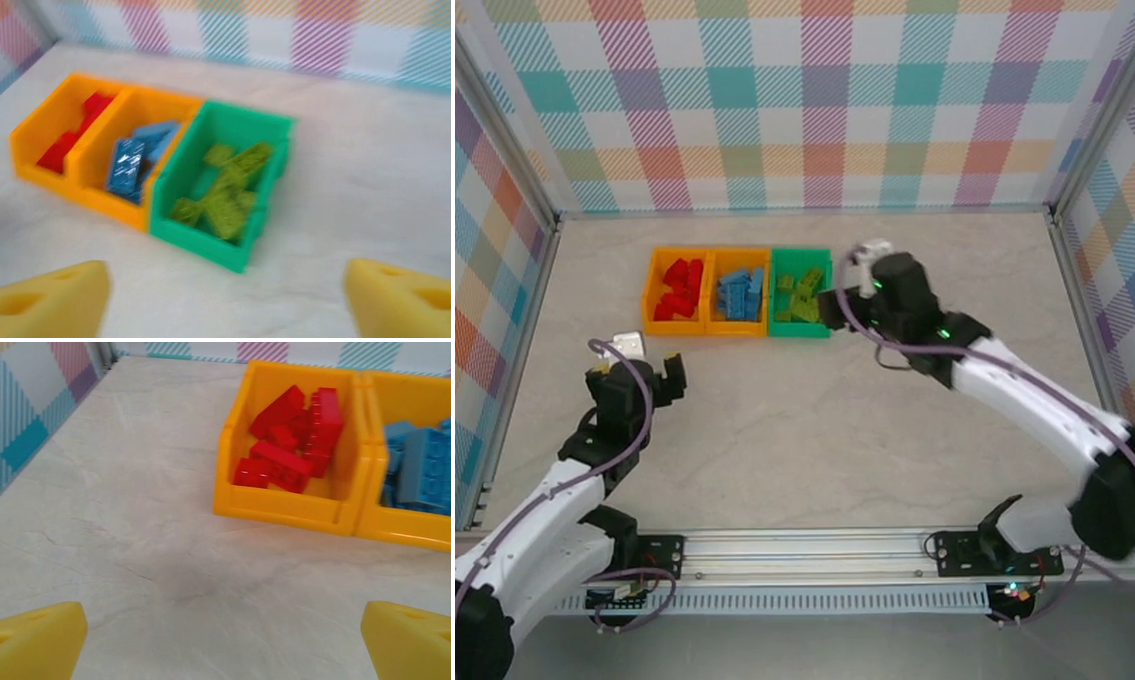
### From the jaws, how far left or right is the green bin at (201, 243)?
0.025 m to the left

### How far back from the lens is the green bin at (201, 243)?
0.299 m

